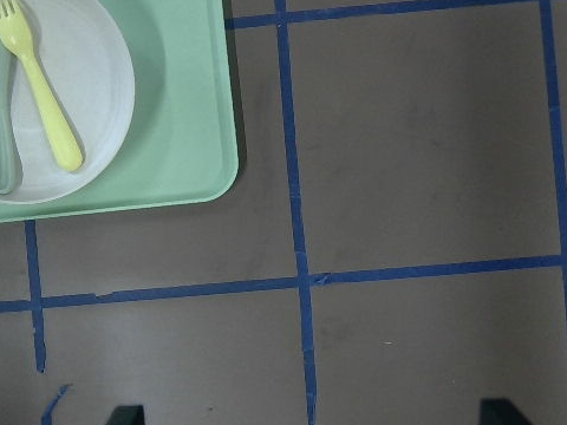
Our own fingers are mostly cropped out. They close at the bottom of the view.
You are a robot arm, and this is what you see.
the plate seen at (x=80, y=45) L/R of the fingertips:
Left
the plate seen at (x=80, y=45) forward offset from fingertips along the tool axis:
35.0 centimeters
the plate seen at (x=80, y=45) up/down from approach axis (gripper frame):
17.7 centimeters up
